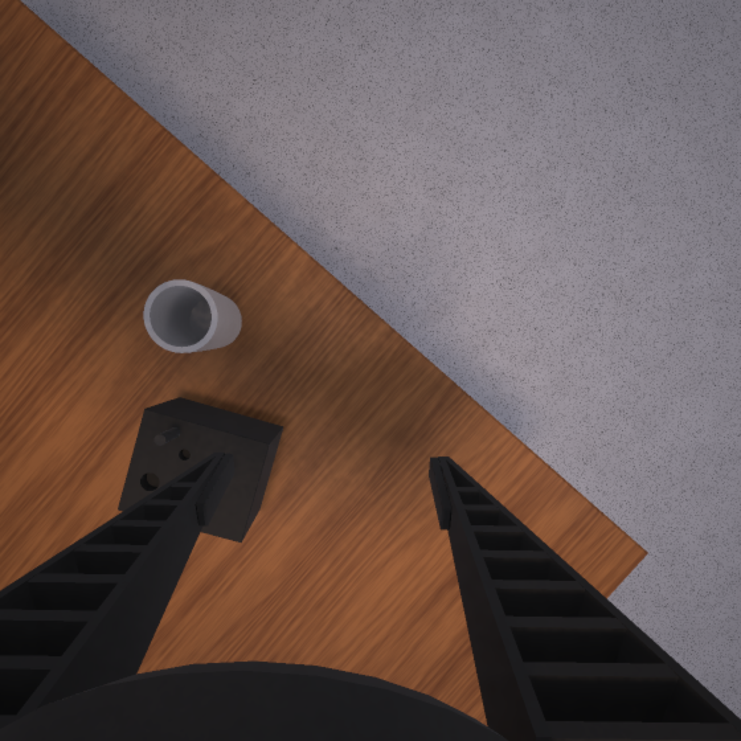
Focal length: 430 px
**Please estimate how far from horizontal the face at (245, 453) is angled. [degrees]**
0°.

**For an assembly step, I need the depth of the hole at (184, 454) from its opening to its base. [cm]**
0.7 centimeters.

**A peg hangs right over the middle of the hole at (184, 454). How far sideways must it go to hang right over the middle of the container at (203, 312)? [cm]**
9.1 centimeters.

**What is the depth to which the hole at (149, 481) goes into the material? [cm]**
0.9 centimeters.

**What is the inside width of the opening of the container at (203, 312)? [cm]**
3.8 centimeters.

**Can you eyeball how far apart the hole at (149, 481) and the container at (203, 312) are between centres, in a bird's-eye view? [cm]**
11.2 centimeters.

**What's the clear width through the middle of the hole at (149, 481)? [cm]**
1.3 centimeters.

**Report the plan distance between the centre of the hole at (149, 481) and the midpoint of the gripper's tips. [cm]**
14.1 centimeters.

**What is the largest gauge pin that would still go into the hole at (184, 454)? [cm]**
0.8 centimeters.

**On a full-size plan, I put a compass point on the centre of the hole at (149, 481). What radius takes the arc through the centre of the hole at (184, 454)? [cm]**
2.9 centimeters.

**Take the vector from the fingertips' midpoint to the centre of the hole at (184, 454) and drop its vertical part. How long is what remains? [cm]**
11.3 centimeters.

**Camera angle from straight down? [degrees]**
5°.

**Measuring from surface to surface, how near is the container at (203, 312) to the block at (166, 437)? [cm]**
4.3 centimeters.

